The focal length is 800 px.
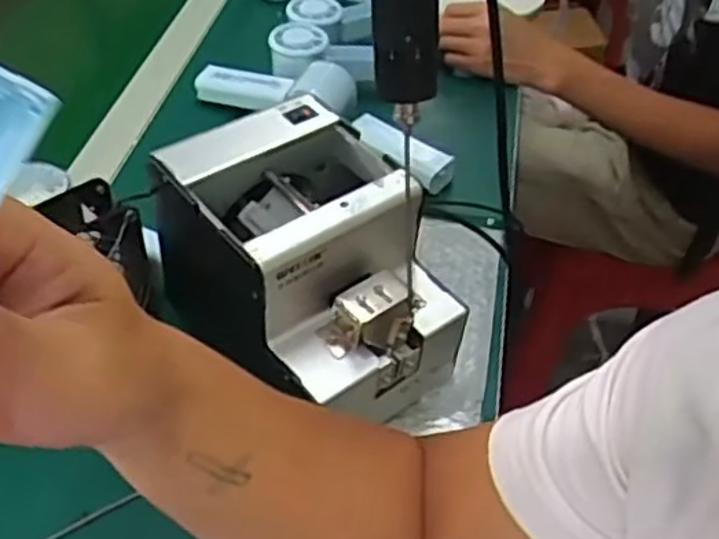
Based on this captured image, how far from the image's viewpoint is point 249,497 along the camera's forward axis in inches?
12.58

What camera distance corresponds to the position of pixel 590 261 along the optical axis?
3.590ft

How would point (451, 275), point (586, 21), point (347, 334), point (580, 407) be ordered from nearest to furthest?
point (580, 407) → point (347, 334) → point (451, 275) → point (586, 21)

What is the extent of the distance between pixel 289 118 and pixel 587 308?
0.737 m

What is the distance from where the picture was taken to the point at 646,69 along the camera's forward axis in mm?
956

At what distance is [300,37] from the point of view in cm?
77.4

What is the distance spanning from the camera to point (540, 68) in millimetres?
836

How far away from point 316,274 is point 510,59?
452 mm

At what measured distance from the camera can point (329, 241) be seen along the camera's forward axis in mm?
462

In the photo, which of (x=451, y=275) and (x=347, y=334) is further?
(x=451, y=275)

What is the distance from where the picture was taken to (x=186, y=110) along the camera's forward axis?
2.522ft

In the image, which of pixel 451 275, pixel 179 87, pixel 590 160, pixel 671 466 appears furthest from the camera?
pixel 590 160

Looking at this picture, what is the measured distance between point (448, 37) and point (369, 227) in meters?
0.421

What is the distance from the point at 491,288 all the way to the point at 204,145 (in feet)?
0.840

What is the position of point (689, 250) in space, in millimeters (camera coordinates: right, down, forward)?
(426, -24, 1014)

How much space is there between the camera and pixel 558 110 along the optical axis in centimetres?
104.5

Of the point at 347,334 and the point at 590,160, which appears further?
the point at 590,160

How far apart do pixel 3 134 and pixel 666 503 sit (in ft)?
0.856

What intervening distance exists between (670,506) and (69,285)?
0.229 metres

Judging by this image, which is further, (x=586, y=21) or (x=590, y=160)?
(x=586, y=21)

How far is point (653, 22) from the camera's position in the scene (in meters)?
0.941

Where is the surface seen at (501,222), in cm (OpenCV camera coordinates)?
(12.3, -4.1, 68.7)

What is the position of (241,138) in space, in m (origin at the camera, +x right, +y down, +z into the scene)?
(-0.076, -0.085, 0.517)
